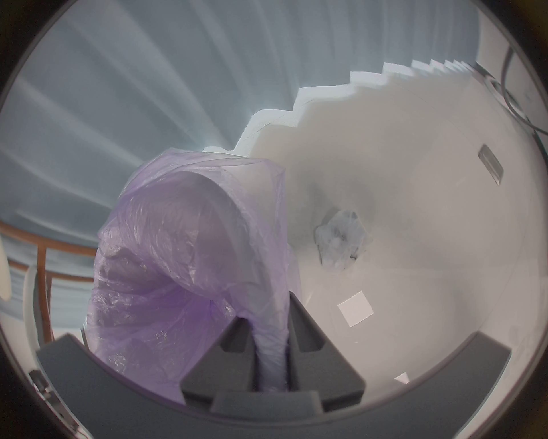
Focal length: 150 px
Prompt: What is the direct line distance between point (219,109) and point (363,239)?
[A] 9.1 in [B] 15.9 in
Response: [B] 15.9 in

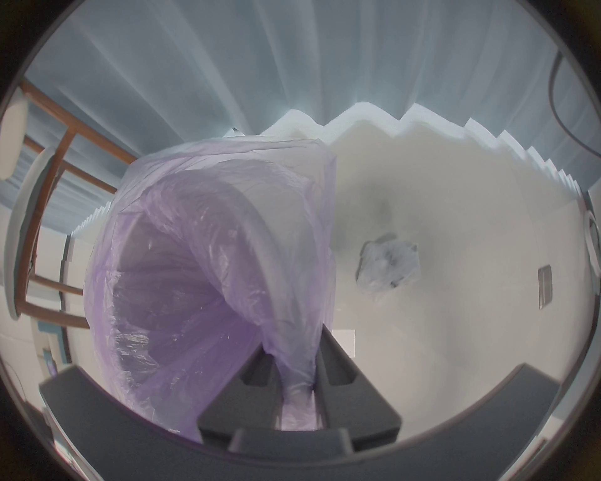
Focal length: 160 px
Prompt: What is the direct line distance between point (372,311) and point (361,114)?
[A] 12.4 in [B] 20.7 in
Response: [B] 20.7 in

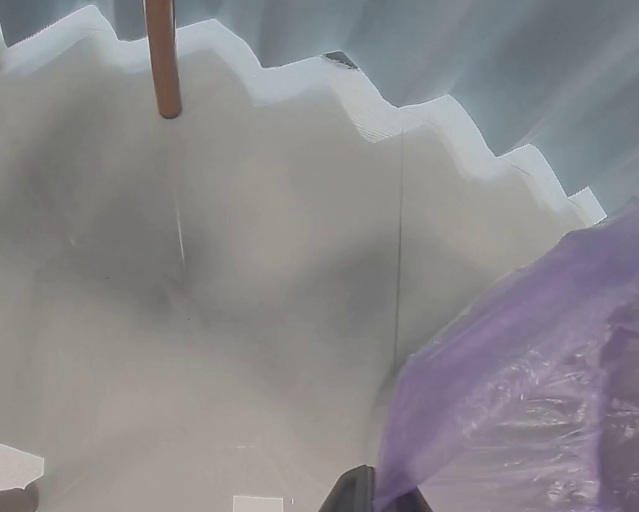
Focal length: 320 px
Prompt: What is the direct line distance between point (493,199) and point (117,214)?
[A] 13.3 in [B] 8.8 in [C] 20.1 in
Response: [C] 20.1 in

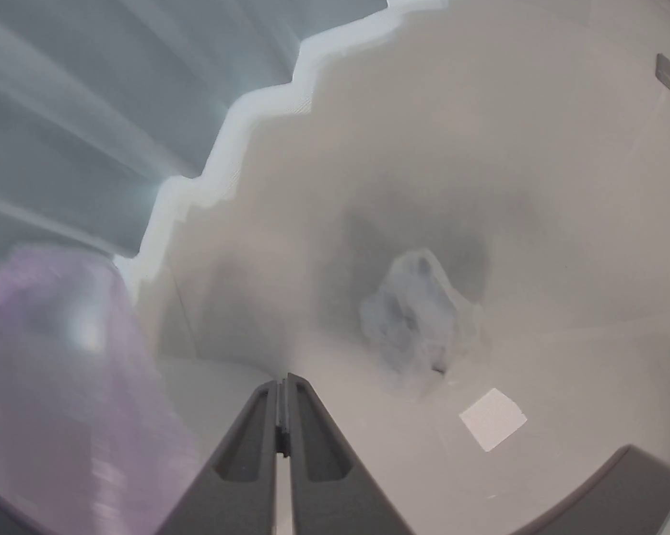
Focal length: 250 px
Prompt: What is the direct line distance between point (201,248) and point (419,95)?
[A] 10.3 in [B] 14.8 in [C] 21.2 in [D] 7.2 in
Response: [B] 14.8 in

